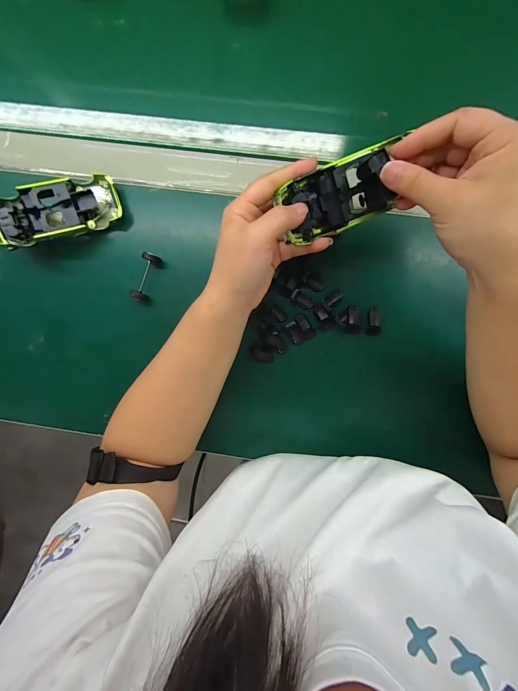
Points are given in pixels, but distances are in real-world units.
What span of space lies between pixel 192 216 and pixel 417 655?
394mm

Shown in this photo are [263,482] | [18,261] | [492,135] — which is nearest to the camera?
[492,135]

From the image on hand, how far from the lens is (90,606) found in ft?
0.611

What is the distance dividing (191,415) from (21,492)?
1419 millimetres

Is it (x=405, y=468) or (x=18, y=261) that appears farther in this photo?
(x=18, y=261)

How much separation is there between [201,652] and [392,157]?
1.083 ft

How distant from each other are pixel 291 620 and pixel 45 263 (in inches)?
16.14

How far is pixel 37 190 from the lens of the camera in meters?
0.317

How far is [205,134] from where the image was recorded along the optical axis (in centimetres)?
34.2

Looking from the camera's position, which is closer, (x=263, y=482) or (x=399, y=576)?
(x=399, y=576)

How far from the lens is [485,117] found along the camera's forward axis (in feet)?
0.630

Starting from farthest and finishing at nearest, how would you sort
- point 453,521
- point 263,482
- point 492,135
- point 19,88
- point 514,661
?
point 19,88 → point 263,482 → point 453,521 → point 492,135 → point 514,661

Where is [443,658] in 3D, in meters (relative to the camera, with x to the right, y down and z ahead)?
(0.094, 0.160, 0.157)

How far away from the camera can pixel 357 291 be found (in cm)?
34.2

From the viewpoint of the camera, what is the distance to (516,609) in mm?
174

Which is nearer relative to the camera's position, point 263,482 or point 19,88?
point 263,482

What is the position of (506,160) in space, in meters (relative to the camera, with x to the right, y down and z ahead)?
(0.151, -0.113, 0.188)

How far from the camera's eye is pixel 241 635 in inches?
6.63

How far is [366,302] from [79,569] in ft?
1.108

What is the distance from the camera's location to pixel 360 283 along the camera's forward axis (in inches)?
13.44

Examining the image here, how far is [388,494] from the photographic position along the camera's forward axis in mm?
252

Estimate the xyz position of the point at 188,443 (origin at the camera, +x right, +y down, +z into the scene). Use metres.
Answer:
(-0.076, 0.105, 0.330)

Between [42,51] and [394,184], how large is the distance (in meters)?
0.568
